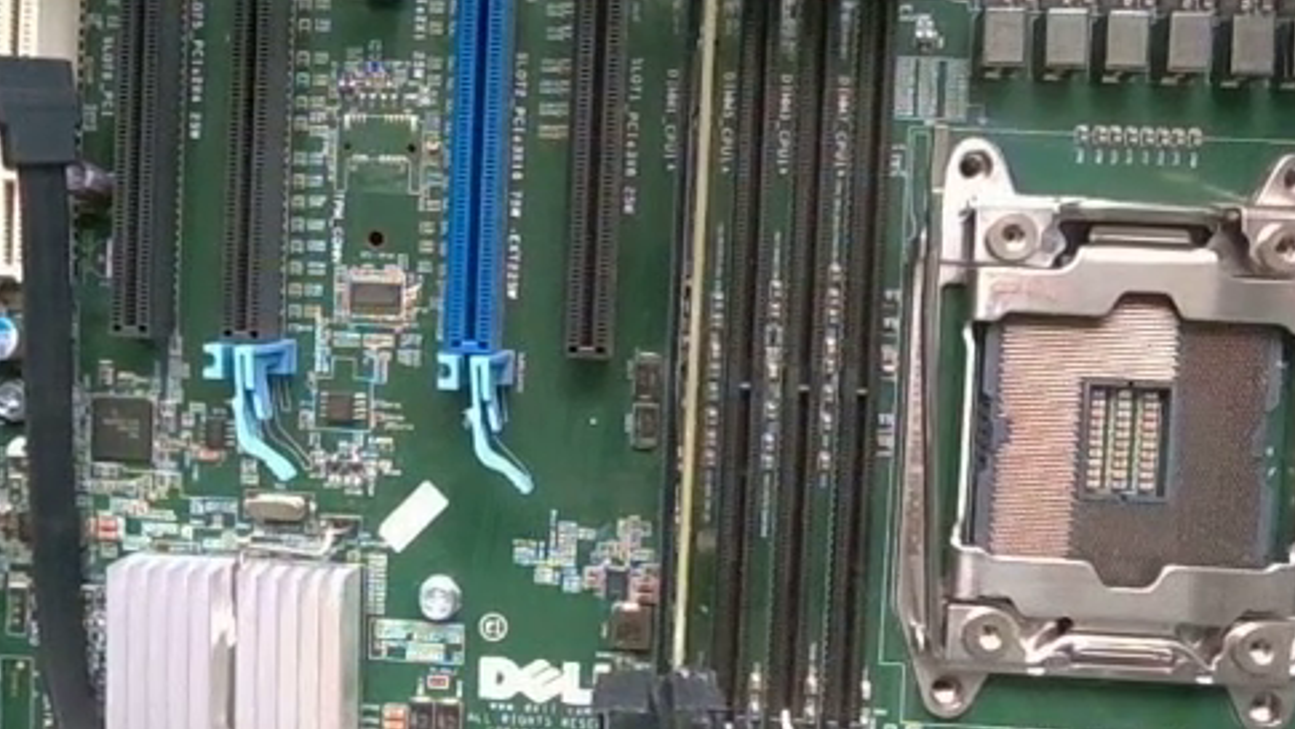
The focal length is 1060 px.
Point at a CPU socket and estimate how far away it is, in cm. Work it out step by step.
Position in the image: (1122, 444)
Endpoints: (1119, 678), (1141, 204)
Span in pixels = √((1141 - 1119)² + (678 - 204)²) = 475 px
Real span ≈ 8.3 cm
Depth = focal length × real span / span in pixels = 1060 × 8.3 / 475 = 18.5 cm
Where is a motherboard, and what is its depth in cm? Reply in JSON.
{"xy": [714, 177], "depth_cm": 18.7}
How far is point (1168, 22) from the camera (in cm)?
18.0
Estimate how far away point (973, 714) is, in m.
0.189
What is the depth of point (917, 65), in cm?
18.6
